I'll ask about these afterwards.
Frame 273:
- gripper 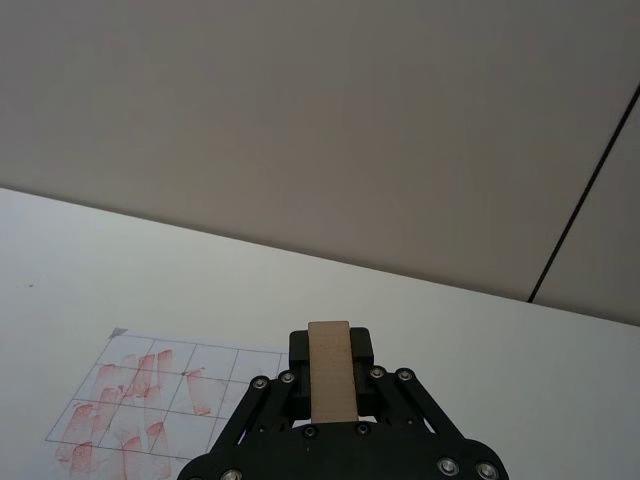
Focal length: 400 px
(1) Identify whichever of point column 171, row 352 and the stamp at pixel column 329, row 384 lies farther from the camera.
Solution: point column 171, row 352
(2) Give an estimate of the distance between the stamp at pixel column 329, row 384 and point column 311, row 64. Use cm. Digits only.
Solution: 26.9
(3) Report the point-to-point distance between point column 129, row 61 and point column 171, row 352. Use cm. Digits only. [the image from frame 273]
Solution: 27.7
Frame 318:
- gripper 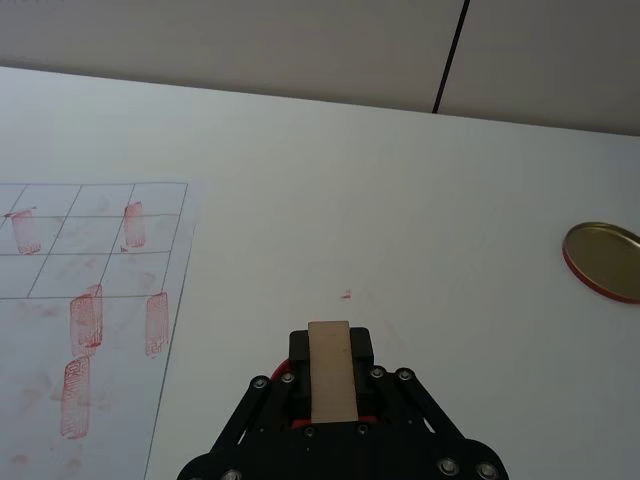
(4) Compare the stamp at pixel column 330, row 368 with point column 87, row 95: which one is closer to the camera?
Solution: stamp at pixel column 330, row 368
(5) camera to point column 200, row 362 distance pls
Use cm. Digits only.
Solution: 22.1
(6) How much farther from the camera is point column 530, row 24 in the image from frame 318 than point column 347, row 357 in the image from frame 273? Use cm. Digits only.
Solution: 14.0
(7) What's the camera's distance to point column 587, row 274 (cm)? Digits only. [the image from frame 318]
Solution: 26.1
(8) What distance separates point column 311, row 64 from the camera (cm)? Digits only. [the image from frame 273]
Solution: 32.8
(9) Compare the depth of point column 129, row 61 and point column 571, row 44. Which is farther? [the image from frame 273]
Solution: point column 129, row 61
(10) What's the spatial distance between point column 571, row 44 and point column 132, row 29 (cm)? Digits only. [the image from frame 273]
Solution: 35.8
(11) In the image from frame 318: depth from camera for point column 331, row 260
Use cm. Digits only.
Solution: 26.4
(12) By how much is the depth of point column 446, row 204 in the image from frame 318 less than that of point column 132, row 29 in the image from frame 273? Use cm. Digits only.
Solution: 5.8
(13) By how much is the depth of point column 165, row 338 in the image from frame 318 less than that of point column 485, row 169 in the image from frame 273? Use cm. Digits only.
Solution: 11.1
